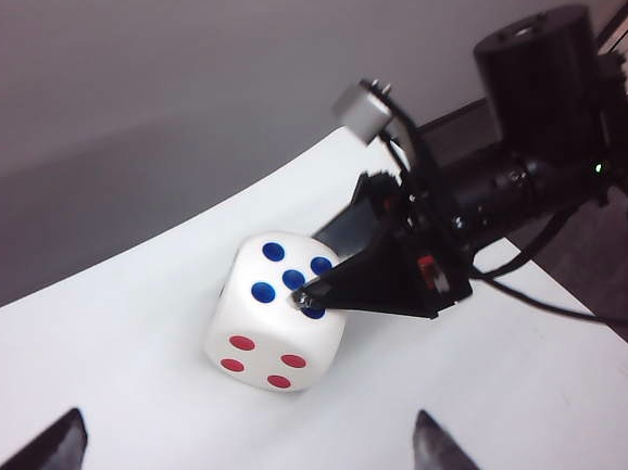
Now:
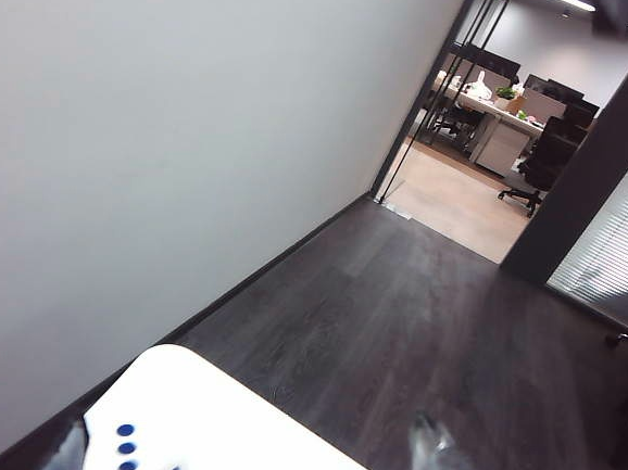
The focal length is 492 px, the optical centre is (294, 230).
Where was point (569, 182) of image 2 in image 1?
out of view
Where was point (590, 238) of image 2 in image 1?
out of view
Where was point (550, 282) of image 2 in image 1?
out of view
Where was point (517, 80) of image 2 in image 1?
out of view
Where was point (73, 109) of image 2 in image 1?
out of view
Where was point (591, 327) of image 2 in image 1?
out of view
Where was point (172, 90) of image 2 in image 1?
out of view
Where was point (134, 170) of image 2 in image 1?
out of view
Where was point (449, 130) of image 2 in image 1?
out of view
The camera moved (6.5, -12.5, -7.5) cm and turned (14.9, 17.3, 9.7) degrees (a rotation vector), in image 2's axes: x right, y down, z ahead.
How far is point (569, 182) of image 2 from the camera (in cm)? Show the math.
Match in image 1: out of view, so can't triangulate
Estimated depth ~ 303.3 cm
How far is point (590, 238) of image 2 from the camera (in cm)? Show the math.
Match in image 1: out of view, so can't triangulate
Estimated depth ~ 307.9 cm
